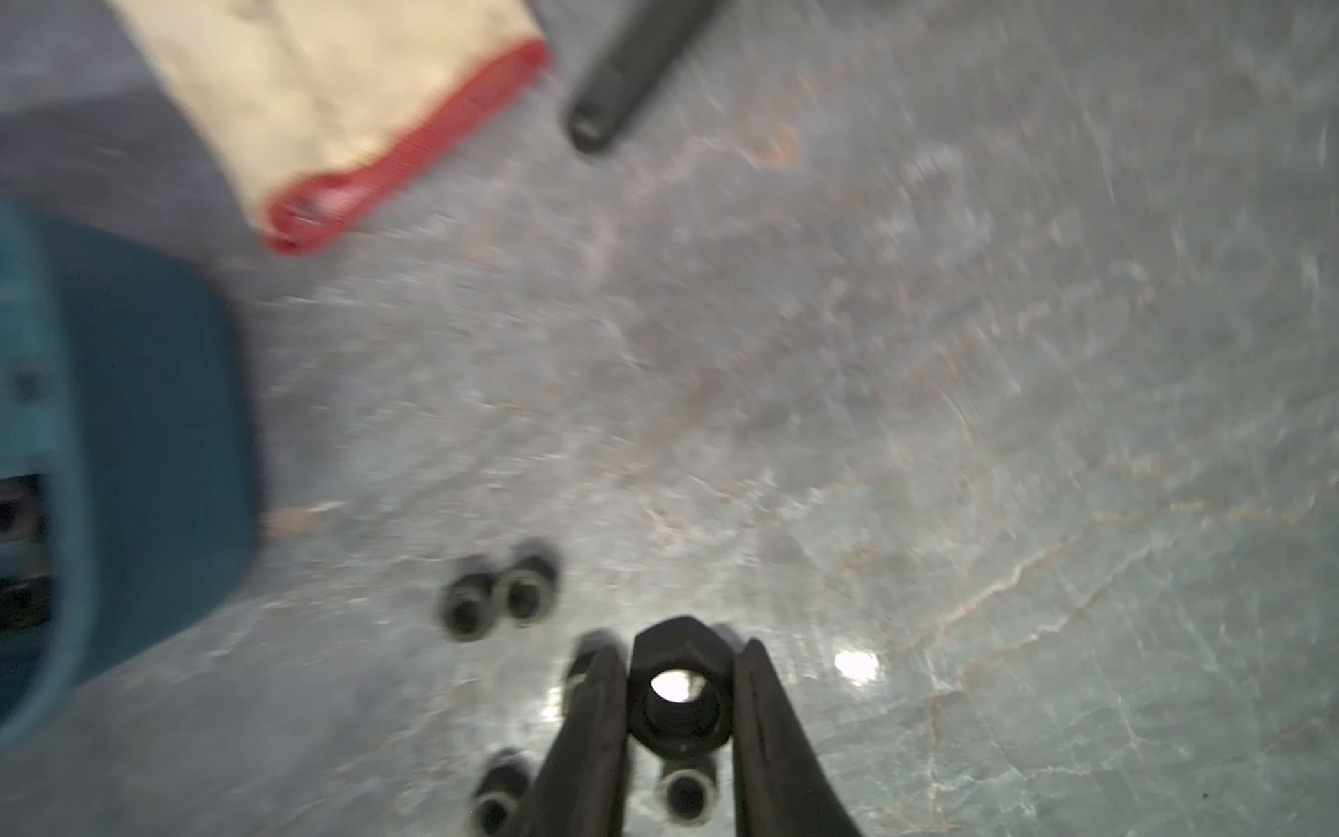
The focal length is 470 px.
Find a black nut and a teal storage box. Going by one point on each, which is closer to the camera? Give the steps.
Black nut: at (467, 614), depth ~ 18.3 cm
Teal storage box: at (127, 483), depth ~ 14.1 cm
Compare the depths: 14.1 < 18.3
Answer: teal storage box
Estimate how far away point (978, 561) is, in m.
0.175
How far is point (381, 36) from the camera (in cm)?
17.6
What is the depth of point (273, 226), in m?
0.174
